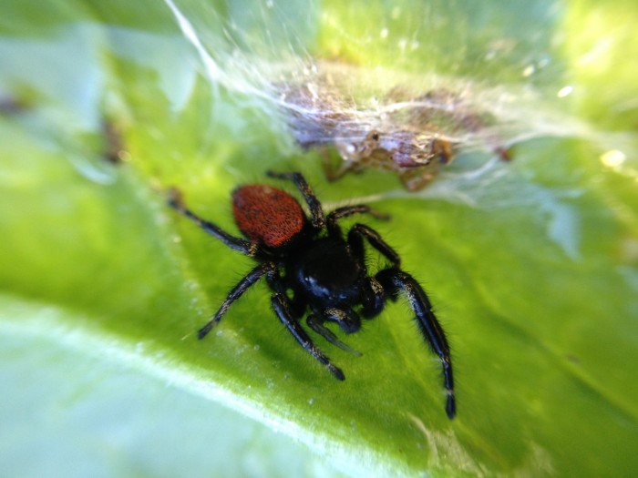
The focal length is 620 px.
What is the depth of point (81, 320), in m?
0.022
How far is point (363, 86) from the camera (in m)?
0.026
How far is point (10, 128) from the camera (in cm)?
2.4
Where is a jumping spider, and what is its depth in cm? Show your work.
Location: (319, 268)
Edge pixels: (174, 191), (450, 358)
Size in the image = √((450 − 174)² + (358 − 191)²) = 323 px
Real size ≈ 1.6 cm
Depth = focal length × real size ÷ size in the image = 620 × 1.6 ÷ 323 = 3.1 cm
